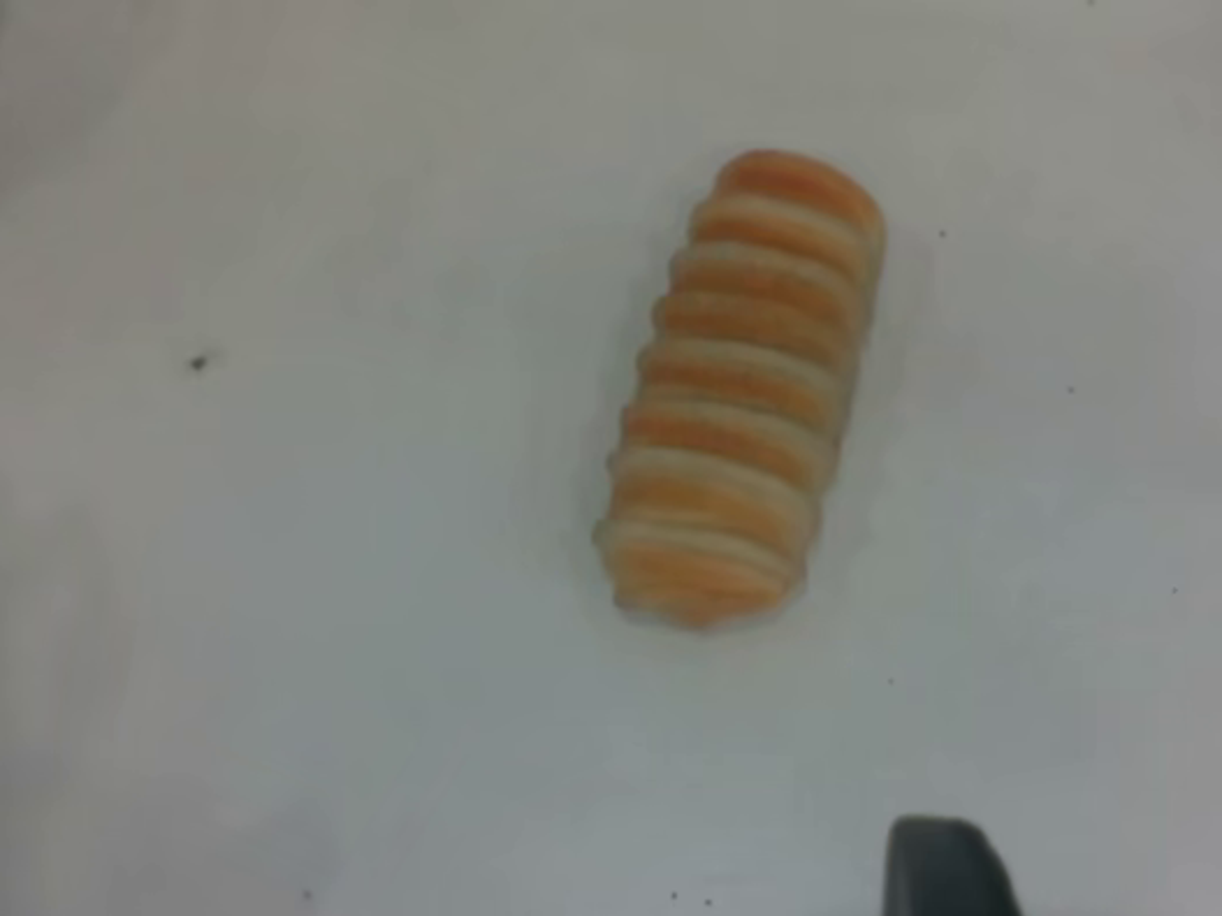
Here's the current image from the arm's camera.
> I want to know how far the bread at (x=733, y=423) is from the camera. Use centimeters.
about 39.6cm
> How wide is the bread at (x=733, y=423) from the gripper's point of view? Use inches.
about 2.5in
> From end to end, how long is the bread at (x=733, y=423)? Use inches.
about 5.7in
